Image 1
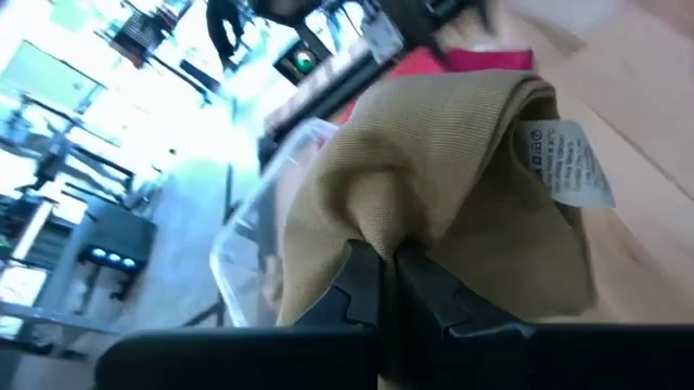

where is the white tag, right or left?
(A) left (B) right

(B) right

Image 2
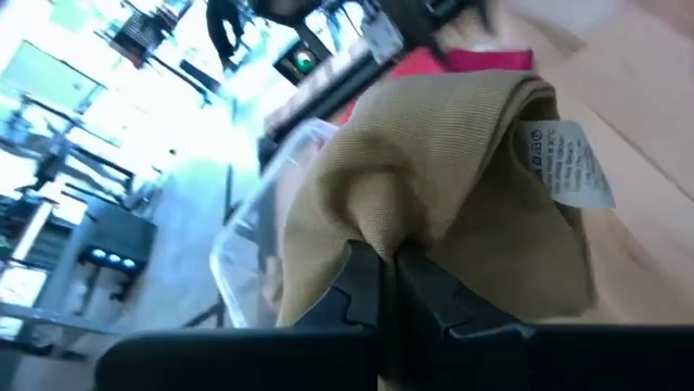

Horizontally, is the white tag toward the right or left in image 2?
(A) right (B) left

(A) right

